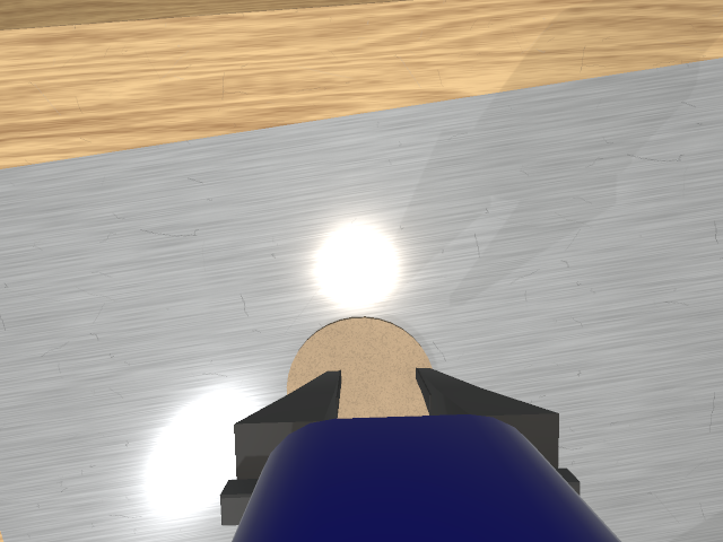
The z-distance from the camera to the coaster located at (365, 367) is 19 cm.
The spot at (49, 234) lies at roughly 18 cm from the camera.
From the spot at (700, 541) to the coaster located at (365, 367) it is 27 cm.
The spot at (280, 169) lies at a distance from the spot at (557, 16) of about 18 cm.
